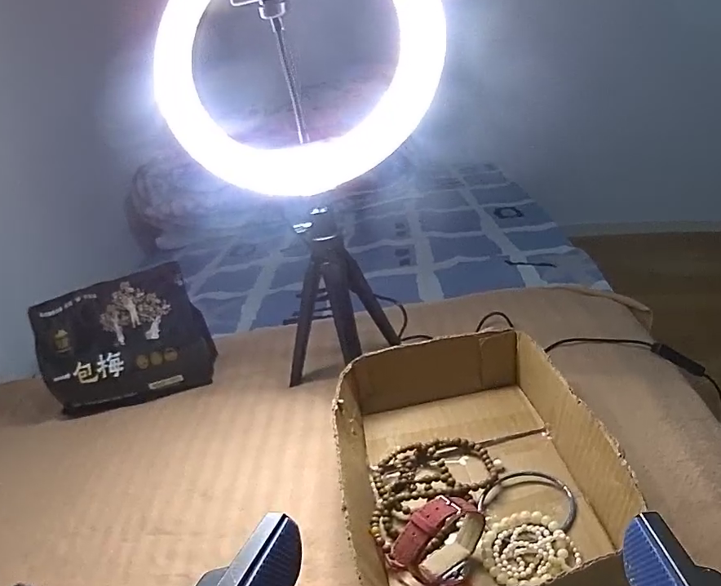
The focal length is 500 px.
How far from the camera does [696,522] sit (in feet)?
0.891

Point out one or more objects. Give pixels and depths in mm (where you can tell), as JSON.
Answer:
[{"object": "tan blanket", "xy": [162, 495], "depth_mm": 422}, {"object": "thin metal bangle", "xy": [537, 491]}, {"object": "red strap", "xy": [433, 534], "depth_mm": 260}, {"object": "ring light", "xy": [298, 55]}, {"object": "cardboard box", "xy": [603, 446], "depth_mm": 297}]

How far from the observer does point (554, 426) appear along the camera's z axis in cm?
37.8

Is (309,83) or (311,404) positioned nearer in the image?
(309,83)

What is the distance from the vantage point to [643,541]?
0.282 ft

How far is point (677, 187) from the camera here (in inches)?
63.11

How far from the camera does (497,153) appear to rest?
63.89 inches

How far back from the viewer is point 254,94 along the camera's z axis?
421 millimetres

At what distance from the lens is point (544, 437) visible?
388mm

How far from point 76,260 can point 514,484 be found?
1023mm

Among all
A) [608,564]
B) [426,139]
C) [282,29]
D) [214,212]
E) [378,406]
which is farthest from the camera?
[426,139]

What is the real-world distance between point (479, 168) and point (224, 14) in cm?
122.0

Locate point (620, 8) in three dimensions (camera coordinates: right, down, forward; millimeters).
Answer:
(807, -1032, 1365)

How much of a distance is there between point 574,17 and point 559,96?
0.298 meters

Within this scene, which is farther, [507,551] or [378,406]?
[378,406]

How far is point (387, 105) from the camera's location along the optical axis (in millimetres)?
398

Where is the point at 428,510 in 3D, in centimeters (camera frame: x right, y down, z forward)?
(3.7, 12.6, 27.2)

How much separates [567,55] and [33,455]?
1748 mm
